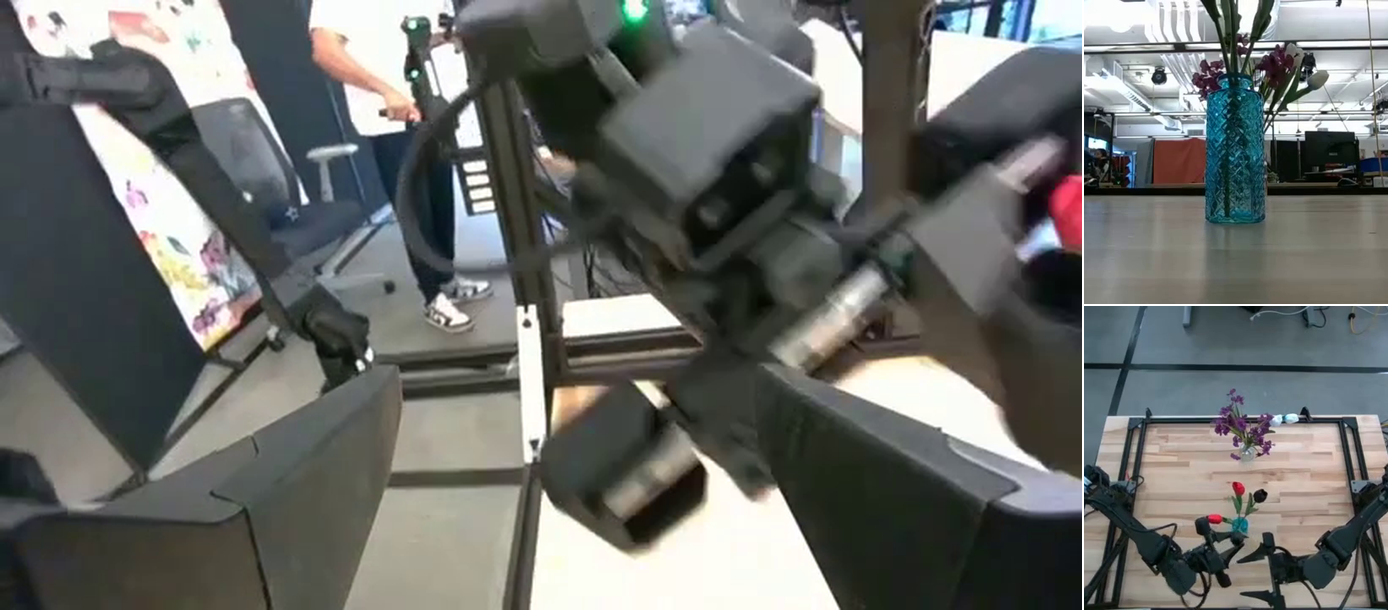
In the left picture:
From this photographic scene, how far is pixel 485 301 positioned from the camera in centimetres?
247.1

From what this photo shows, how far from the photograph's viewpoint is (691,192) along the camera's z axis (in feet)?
0.448

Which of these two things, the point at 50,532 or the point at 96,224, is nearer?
the point at 50,532

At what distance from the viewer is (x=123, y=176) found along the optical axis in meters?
2.085

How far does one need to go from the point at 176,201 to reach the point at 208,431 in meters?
0.978

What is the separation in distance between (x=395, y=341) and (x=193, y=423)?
84.4 cm

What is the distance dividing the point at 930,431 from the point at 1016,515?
2.1 cm

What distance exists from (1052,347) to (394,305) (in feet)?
8.635

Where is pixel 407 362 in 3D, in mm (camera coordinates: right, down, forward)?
(-161, 77, 682)

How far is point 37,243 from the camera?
1.694 m

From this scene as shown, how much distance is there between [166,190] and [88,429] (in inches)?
40.18

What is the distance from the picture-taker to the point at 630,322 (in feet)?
2.240

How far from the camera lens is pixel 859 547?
79 millimetres

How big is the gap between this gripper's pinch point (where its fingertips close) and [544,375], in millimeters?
470

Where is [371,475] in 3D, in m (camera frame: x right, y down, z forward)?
(-0.027, 0.028, 0.089)

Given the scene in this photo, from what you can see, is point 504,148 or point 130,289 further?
point 130,289

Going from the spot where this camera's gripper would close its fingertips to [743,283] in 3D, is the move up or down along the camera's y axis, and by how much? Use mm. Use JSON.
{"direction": "up", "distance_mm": 23}

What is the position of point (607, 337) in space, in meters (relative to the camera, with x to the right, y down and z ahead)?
(0.082, 0.044, 0.642)

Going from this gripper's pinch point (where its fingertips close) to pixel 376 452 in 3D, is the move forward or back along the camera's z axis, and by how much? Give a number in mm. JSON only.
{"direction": "back", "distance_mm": 19}

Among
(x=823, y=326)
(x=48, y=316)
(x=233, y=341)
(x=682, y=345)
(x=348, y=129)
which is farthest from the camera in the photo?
(x=348, y=129)

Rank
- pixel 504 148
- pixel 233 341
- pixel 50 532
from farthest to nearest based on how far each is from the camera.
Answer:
1. pixel 233 341
2. pixel 504 148
3. pixel 50 532

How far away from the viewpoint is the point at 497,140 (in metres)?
0.486

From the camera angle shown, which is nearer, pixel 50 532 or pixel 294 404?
pixel 50 532

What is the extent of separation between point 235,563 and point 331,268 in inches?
127.36

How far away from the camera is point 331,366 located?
24.69 inches

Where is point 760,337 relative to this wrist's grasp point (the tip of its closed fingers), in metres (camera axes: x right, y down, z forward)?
(0.055, -0.007, 0.052)

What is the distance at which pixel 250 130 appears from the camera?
2481 millimetres
